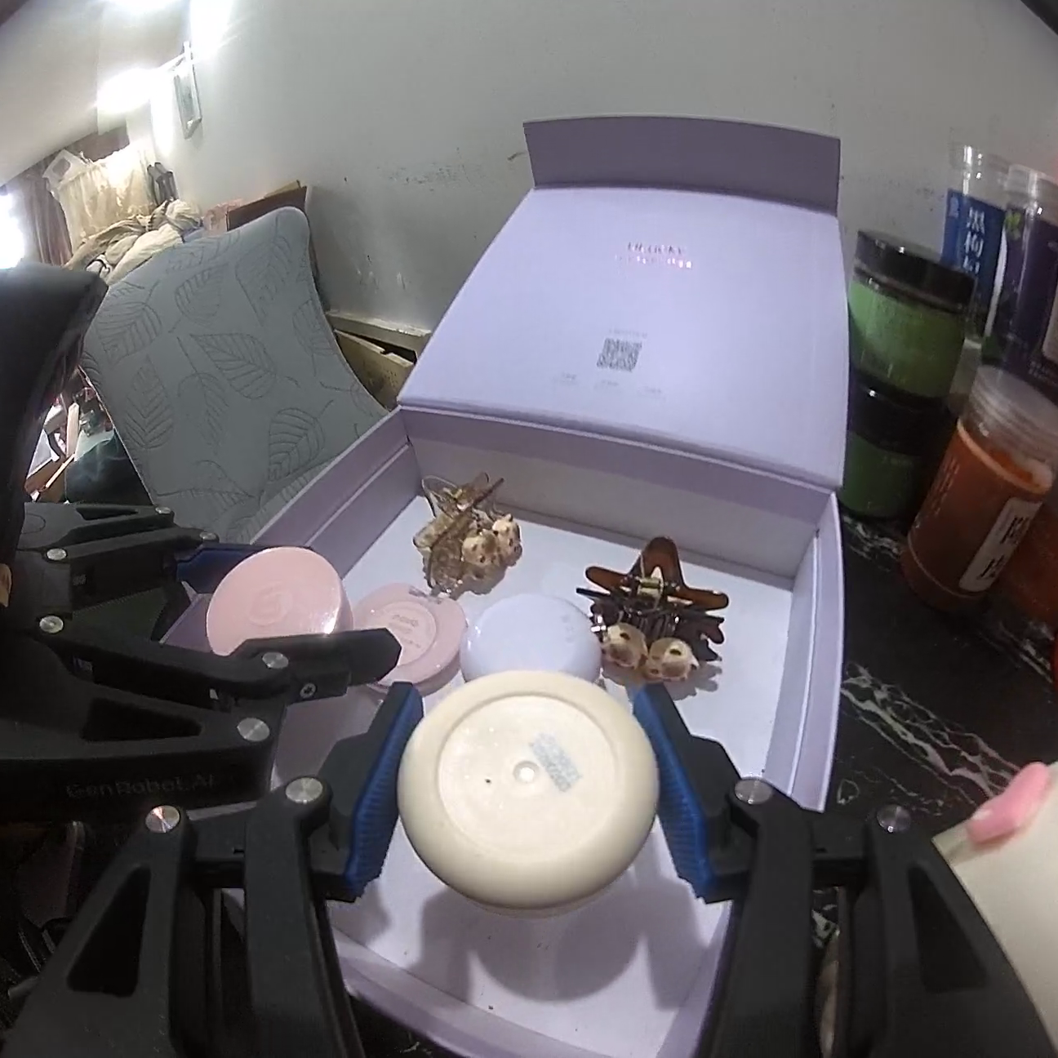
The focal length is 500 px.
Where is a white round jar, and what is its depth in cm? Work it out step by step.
Pixel: (531, 642)
Edge pixels: (466, 637), (597, 638)
Size in the image = sqrt((597 - 466)^2 + (638 - 637)^2) = 131 px
Real size ≈ 4.5 cm
Distance from the camera = focal length * real size / size in the image = 500 * 4.5 / 131 = 17.2 cm
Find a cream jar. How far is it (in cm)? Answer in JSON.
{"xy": [527, 773], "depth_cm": 8.5}
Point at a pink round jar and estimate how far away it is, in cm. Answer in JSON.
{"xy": [278, 601], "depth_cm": 14.7}
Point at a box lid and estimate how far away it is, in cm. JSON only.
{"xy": [654, 323], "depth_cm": 22.5}
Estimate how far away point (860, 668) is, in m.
0.187
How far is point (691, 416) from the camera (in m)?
0.204
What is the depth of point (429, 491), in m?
0.286
